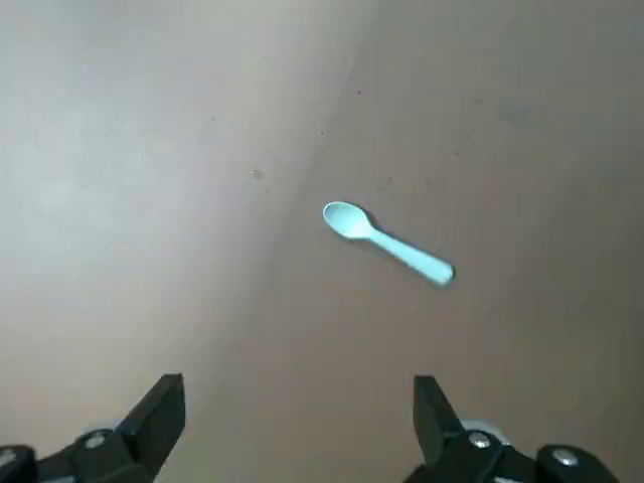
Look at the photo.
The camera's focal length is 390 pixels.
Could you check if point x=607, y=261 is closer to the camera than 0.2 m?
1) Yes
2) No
2
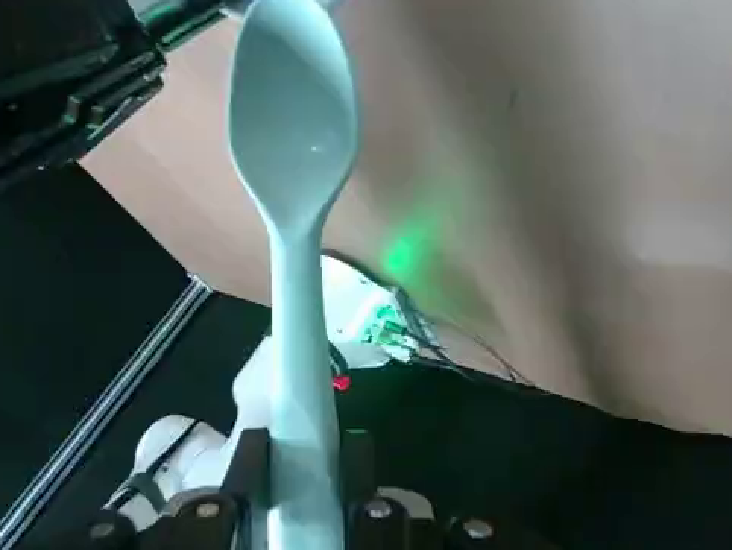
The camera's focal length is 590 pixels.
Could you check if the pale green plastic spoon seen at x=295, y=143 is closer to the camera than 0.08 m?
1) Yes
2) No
2
